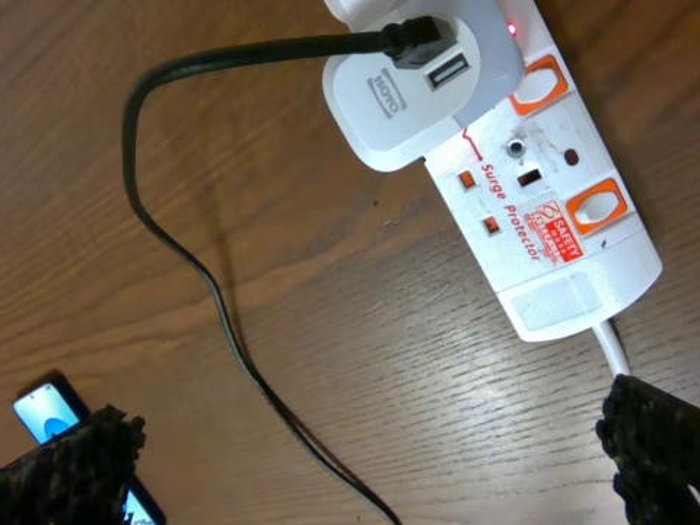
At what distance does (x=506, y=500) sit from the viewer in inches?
11.01

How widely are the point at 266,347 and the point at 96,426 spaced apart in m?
0.218

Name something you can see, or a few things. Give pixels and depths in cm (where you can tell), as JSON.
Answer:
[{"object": "small red light", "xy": [512, 26]}, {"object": "white plug", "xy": [413, 89], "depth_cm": 16.5}]

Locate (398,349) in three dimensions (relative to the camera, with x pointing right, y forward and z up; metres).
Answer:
(0.028, 0.270, -0.049)

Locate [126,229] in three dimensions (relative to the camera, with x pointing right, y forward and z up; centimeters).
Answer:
(-14.6, 30.7, 2.1)

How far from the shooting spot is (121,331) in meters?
0.341

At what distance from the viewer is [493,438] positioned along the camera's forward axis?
269 millimetres

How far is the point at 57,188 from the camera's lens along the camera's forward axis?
316 mm

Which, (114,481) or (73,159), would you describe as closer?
(114,481)

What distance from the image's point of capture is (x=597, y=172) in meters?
0.189

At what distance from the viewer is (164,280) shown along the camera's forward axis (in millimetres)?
312

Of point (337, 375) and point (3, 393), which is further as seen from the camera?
point (3, 393)

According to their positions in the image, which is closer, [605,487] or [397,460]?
[605,487]

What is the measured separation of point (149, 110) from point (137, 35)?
1.55 inches

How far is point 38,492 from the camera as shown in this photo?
0.069 metres

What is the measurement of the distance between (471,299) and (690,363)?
0.342 ft

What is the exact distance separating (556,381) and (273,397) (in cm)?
17.4

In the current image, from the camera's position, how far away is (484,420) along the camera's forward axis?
0.877 feet
